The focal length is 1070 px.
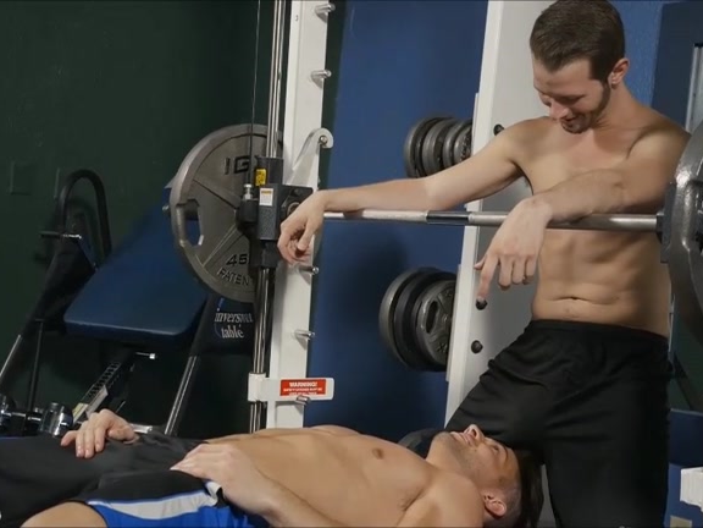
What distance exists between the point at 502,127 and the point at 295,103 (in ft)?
1.86

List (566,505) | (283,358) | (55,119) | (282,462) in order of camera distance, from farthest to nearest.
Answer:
(55,119), (283,358), (566,505), (282,462)

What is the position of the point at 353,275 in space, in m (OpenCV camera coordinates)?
(0.01, 0.04, 3.59)

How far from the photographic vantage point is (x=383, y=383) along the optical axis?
11.9 feet

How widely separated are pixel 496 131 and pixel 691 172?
3.65 ft

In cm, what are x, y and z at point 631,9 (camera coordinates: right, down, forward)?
(88, -80, 340)

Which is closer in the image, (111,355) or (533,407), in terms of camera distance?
(533,407)

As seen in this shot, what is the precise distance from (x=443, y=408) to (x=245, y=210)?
3.83ft

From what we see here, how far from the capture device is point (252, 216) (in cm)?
285

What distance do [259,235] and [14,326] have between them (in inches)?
45.7

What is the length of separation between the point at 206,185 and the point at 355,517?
114cm

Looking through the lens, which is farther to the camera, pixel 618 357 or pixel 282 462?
pixel 618 357

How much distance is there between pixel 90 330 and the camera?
3.33 m

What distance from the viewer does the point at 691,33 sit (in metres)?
3.16

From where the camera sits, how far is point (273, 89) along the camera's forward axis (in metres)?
2.95

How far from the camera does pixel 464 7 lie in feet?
12.0

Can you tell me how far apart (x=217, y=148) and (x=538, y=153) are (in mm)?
856

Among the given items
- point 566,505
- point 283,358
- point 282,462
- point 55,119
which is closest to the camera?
point 282,462

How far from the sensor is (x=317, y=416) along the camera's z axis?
142 inches

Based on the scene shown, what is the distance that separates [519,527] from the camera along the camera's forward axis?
249cm

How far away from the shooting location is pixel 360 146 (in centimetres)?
362

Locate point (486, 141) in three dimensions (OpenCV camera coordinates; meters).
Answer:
(0.37, -0.33, 2.93)
